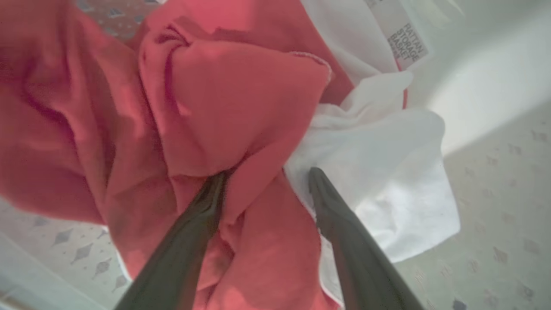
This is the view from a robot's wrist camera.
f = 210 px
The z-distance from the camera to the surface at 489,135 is 14 centimeters.
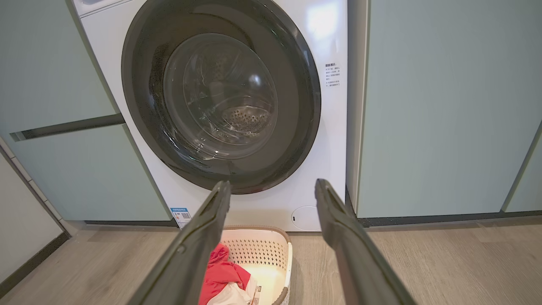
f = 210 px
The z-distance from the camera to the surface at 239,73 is 48 centimeters.
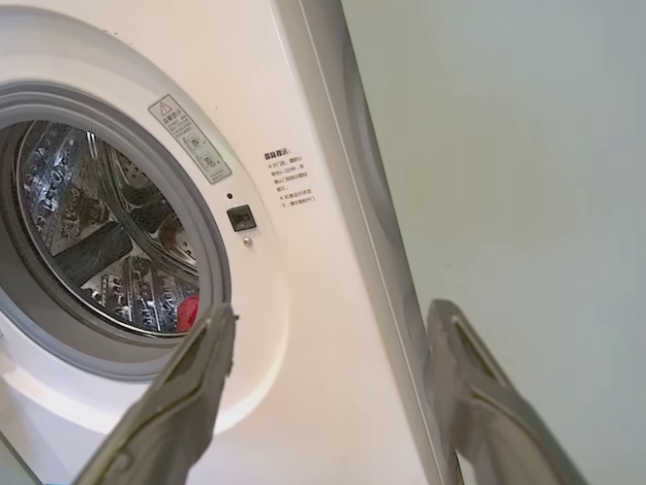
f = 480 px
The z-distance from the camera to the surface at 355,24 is 32 centimeters.
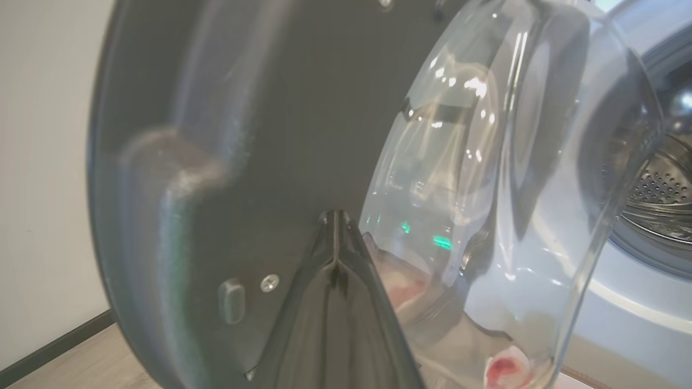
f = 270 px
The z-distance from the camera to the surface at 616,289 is 39 centimeters.
